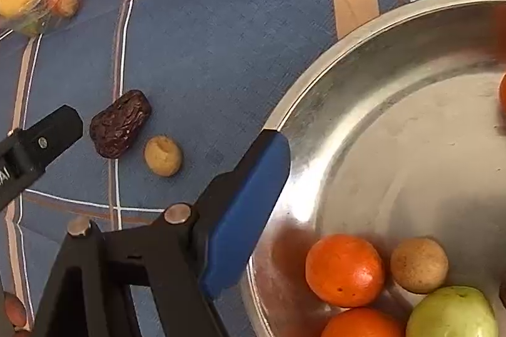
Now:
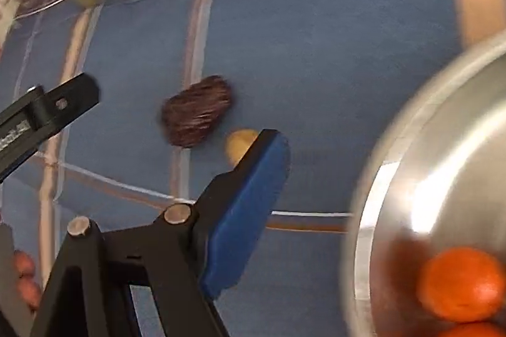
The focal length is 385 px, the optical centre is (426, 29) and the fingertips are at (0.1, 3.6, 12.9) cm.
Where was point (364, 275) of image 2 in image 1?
[253, 263]
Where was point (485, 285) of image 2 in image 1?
[361, 270]
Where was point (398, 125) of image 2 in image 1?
[273, 122]
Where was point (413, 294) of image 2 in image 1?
[304, 281]
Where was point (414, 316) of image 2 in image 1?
[308, 302]
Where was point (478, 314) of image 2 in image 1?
[358, 299]
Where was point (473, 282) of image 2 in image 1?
[350, 267]
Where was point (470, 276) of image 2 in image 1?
[346, 261]
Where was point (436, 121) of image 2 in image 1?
[305, 115]
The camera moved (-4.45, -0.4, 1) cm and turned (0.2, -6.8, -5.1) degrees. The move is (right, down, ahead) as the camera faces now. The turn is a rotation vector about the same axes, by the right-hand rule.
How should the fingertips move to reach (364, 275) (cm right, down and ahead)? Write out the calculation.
Same point in image 1: (253, 263)
Lens distortion: too large to triangulate
Depth by eye: about 13.6 cm
Right of the camera: about -2.6 cm
Down from the camera: about 10.3 cm
From the fingertips = (right, down, depth) - fingertips = (-2.6, 10.3, 13.6) - (0.1, 3.6, 12.9) = (-2.7, 6.7, 0.7) cm
Between the fingers? no
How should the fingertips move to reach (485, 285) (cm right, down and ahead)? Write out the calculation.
Same point in image 1: (361, 270)
Lens distortion: too large to triangulate
Depth by eye: about 12.8 cm
Right of the camera: about 2.3 cm
Down from the camera: about 10.2 cm
From the fingertips = (right, down, depth) - fingertips = (2.3, 10.2, 12.8) - (0.1, 3.6, 12.9) = (2.2, 6.6, -0.1) cm
Between the fingers? no
